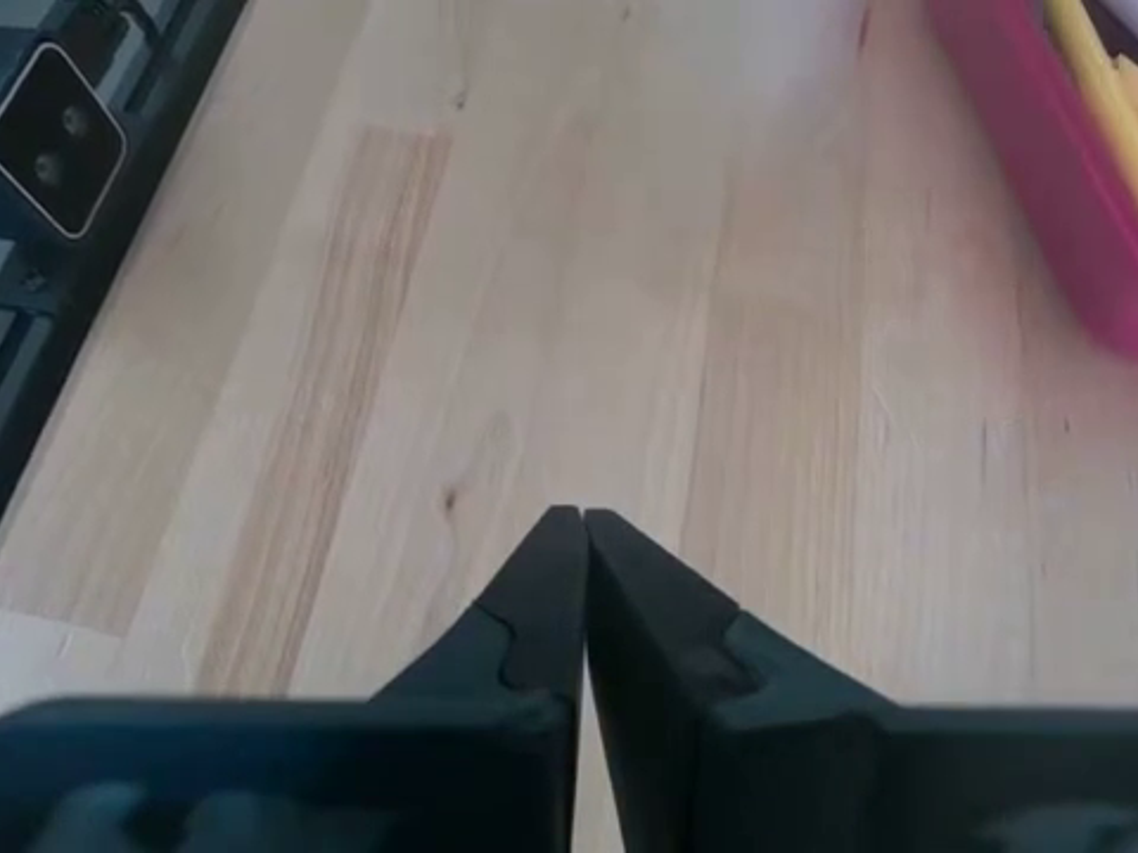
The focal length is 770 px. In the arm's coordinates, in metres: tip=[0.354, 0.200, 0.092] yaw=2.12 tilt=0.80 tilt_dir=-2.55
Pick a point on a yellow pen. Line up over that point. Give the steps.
Yellow pen: pixel (1120, 126)
Going straight down, the gripper lands at: (561, 657)
Gap right in the picture ≈ 0.176 m
Gap up in the picture ≈ 0.156 m
Picture right, in the arm's axes = (cos(yaw), sin(yaw)) = (cos(2.12), sin(2.12)) = (-0.522, 0.853)
Picture up, in the arm's axes = (-sin(yaw), cos(yaw)) = (-0.853, -0.522)
Move = gap right · picture right + gap up · picture up = 0.176 · (-0.522, 0.853) + 0.156 · (-0.853, -0.522) = (-0.225, 0.069) m
Goal = tip + move = (0.354, 0.200) + (-0.225, 0.069) = (0.129, 0.269) m
Distance to move = √((-0.225)² + 0.069²) = 0.235 m
Already lined up (within 0.02 m)? 0.235 ≥ 0.02, so no
